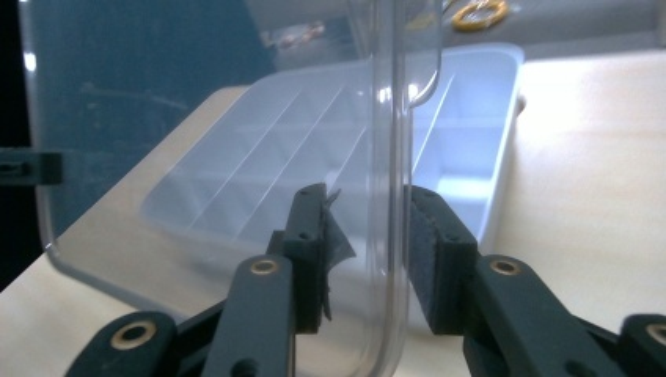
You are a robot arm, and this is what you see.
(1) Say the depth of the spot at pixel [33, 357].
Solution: 35.7 centimeters
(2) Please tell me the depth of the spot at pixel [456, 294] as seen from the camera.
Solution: 7.6 centimeters
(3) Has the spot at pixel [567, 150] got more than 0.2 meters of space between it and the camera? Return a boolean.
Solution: true
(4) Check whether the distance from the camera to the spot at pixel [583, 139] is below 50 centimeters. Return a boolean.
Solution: true
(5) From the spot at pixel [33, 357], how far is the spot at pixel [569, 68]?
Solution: 63.6 centimeters
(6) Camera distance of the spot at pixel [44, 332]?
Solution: 37.9 centimeters
